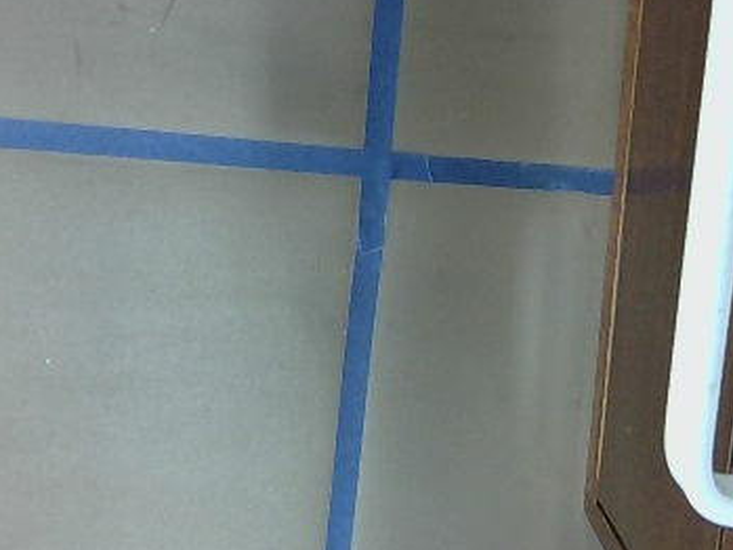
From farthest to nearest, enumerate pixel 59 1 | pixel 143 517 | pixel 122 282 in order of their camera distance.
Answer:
pixel 143 517 > pixel 122 282 > pixel 59 1

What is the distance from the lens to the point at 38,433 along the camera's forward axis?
14.47 inches

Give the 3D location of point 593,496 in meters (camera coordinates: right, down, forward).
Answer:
(0.091, 0.089, 0.385)

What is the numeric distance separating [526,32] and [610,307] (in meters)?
0.108

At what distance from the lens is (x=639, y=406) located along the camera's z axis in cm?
33.6

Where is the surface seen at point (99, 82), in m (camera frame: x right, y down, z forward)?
(-0.088, -0.064, 0.332)

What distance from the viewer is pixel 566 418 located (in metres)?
0.386

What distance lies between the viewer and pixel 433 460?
15.19 inches

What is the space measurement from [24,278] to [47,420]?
0.177 feet

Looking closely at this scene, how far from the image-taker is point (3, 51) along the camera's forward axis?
12.88 inches

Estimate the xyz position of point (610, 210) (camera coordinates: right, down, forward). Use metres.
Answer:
(0.092, -0.024, 0.362)

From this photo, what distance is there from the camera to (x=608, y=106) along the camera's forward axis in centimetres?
34.9

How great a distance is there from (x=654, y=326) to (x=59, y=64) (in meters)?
0.215

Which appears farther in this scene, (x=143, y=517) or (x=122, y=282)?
(x=143, y=517)

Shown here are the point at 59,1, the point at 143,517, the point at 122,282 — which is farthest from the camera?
the point at 143,517

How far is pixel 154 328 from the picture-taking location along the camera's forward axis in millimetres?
360

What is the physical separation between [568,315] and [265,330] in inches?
4.52

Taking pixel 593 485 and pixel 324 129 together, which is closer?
pixel 324 129

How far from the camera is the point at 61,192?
1.122ft

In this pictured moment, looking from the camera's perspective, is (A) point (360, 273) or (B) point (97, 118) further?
(A) point (360, 273)

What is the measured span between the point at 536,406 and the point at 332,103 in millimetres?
143

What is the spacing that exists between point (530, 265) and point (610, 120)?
2.44 inches

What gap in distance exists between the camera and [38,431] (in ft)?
1.205
